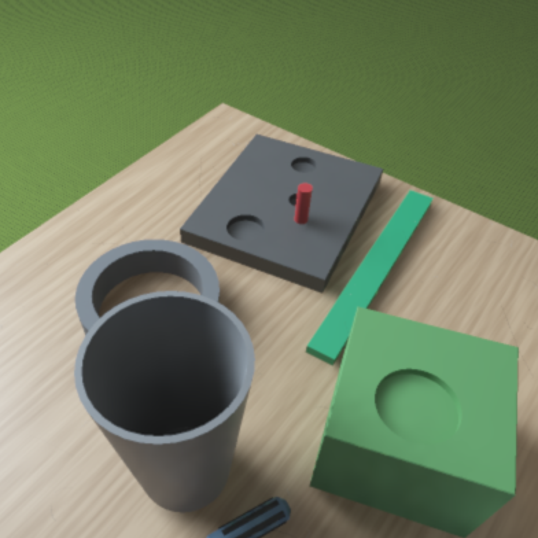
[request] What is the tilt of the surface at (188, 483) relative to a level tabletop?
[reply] 84 deg.
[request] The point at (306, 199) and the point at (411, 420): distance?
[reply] 19 cm.
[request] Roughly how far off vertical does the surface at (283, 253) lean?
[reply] 90 deg.
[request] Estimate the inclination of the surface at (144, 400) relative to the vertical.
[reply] 6 deg.
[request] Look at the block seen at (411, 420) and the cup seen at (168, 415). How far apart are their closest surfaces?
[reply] 4 cm.
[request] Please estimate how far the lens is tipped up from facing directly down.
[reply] 43 deg.
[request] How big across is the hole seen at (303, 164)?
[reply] 2 cm.
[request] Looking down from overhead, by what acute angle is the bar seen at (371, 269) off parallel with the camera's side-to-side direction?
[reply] 60 deg.
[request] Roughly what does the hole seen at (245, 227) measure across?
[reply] 3 cm.
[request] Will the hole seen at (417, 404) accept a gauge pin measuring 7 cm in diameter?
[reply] No.
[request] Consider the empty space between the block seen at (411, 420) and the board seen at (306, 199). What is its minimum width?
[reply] 6 cm.
